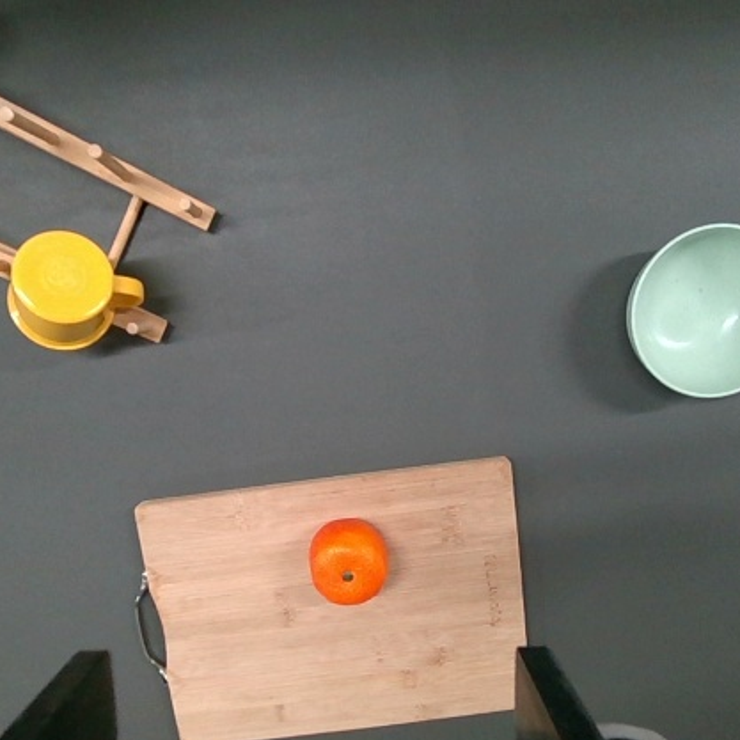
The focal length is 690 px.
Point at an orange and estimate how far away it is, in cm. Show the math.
Position in the image: (348, 558)
Edges: (348, 519), (348, 604)
Span in pixels = 604 − 519 = 85 px
True span ≈ 7.0 cm
Distance from the camera = focal length × true span / span in pixels = 690 × 7.0 / 85 = 56.8 cm
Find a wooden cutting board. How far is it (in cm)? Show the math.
Position in the image: (270, 661)
Edges: (164, 626), (521, 580)
Span in pixels = √((521 − 164)² + (626 − 580)²) = 360 px
True span ≈ 32.4 cm
Distance from the camera = focal length × true span / span in pixels = 690 × 32.4 / 360 = 62.1 cm
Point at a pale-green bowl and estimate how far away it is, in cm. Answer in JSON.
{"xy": [716, 300], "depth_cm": 57.3}
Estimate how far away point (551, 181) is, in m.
0.567
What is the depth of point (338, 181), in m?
0.565
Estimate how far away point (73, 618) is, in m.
0.629
